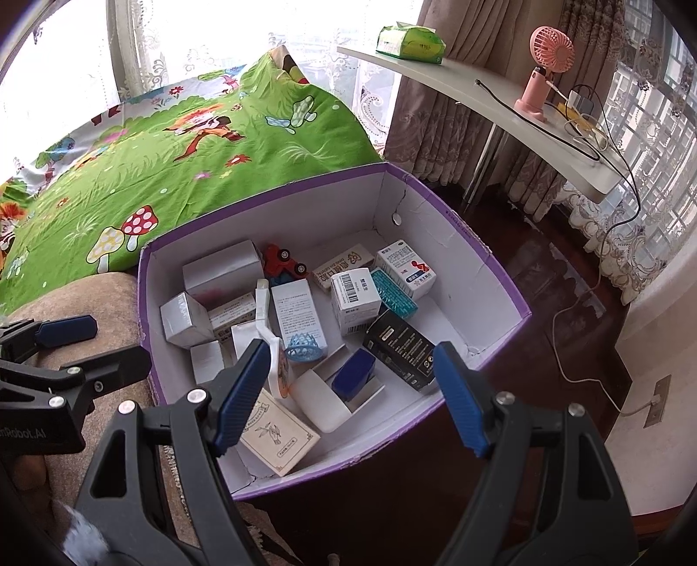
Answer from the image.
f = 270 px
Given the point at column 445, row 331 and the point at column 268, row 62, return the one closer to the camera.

the point at column 445, row 331

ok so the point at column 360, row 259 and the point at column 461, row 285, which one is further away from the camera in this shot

the point at column 360, row 259

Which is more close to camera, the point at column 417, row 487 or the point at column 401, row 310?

the point at column 401, row 310

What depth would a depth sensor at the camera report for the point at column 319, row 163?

about 0.301 meters

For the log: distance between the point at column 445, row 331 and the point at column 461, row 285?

about 0.063 meters

